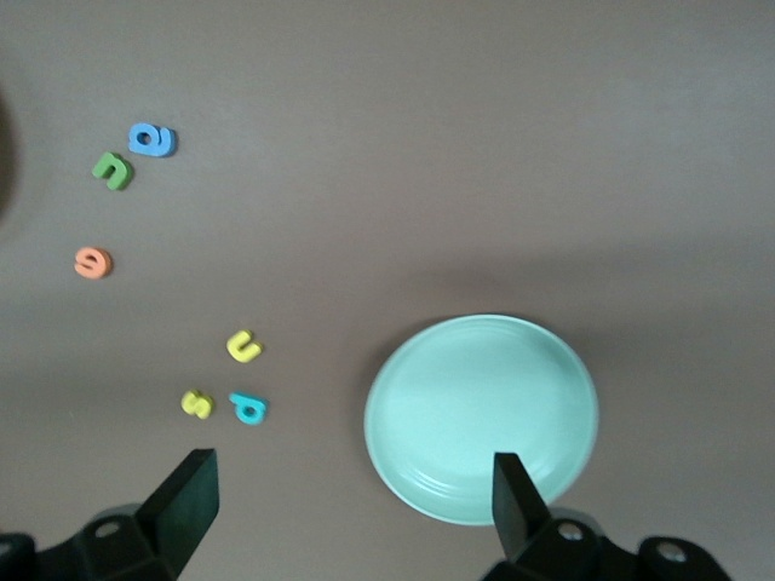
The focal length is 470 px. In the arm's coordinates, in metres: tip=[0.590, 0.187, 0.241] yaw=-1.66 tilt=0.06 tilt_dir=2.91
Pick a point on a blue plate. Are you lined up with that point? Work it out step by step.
Blue plate: at (480, 386)
Spot straight below the gripper: (377, 310)
Offset right in the image ≈ 0.090 m
Offset up in the image ≈ -0.071 m
Image right, in the arm's axes = (cos(yaw), sin(yaw)) = (cos(-1.66), sin(-1.66)) = (-0.089, -0.996)
Image up, in the arm's axes = (-sin(yaw), cos(yaw)) = (0.996, -0.089)
Move = offset right · image right + offset up · image up = 0.090 · (-0.089, -0.996) + (-0.071) · (0.996, -0.089) = (-0.079, -0.083) m
New position = tip + move = (0.590, 0.187) + (-0.079, -0.083) = (0.511, 0.104) m
Distance to move = √((-0.079)² + (-0.083)²) = 0.115 m
Lined up (within 0.02 m)? 0.115 ≥ 0.02, so no
